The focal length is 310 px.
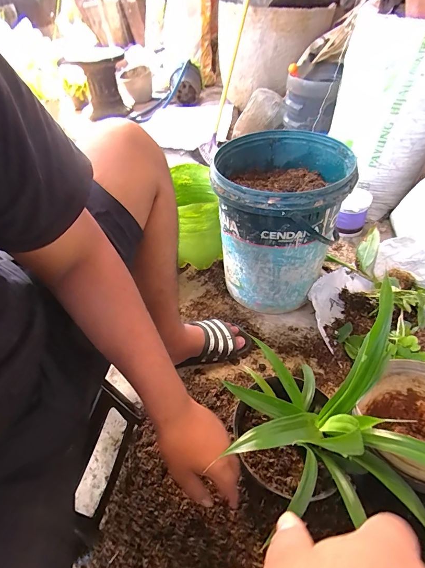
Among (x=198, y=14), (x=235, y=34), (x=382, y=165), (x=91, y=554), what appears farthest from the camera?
(x=198, y=14)

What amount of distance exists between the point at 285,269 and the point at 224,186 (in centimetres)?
23.6

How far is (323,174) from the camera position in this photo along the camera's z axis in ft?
2.576

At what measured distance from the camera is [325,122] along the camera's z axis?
1.238 metres

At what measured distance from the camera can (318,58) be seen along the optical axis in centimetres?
130.3

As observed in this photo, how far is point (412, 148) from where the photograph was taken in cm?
99.0

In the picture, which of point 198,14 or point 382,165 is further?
point 198,14

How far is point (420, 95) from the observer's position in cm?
91.6

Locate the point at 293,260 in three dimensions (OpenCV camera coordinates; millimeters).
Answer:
(184, -53, 716)

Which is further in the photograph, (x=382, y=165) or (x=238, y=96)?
(x=238, y=96)

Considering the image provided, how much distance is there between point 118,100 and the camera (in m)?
2.010

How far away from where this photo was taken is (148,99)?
7.282 feet

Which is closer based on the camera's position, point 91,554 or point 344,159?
point 91,554

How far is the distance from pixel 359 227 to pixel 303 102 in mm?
567

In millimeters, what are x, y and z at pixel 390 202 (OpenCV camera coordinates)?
(625, -287, 1113)

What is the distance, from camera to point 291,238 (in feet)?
2.189

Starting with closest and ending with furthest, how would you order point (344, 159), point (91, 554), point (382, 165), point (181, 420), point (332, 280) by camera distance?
point (181, 420), point (91, 554), point (344, 159), point (332, 280), point (382, 165)

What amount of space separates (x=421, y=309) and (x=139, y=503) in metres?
0.710

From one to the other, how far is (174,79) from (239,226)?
1810 mm

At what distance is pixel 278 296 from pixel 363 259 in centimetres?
27.6

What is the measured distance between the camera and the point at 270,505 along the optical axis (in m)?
0.515

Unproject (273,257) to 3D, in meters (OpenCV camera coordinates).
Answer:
(0.137, -0.059, 0.705)

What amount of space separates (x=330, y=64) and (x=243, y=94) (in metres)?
0.510
